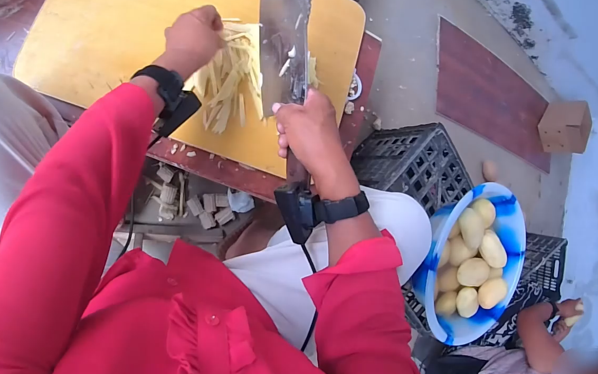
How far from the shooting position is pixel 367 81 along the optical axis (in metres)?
0.625

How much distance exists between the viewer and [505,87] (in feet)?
3.893

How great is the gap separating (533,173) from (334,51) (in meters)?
1.355

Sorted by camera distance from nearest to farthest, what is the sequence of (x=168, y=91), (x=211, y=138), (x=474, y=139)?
(x=168, y=91) → (x=211, y=138) → (x=474, y=139)

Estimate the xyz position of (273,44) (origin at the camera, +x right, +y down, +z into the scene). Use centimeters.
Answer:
(-3.0, -18.7, 39.7)

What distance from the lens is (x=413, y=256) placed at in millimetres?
426

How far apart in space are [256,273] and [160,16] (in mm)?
470

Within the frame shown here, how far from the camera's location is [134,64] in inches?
18.86

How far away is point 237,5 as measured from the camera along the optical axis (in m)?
0.531

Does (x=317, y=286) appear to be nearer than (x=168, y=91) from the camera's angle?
No

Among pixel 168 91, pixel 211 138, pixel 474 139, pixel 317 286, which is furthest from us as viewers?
pixel 474 139

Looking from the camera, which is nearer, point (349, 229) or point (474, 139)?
point (349, 229)

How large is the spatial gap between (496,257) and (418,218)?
0.401 metres

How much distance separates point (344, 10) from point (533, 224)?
4.702ft

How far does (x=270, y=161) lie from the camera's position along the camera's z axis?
0.546 m

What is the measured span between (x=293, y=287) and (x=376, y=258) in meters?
0.134

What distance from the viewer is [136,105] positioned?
0.297m

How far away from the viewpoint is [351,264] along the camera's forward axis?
0.349 meters

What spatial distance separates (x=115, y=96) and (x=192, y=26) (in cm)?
15.7

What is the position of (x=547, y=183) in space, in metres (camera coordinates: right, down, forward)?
(1.371, -0.009, 1.387)

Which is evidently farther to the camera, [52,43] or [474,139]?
[474,139]

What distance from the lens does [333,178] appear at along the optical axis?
1.141 feet

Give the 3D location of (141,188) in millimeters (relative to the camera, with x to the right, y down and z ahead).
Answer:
(-380, 4, 722)
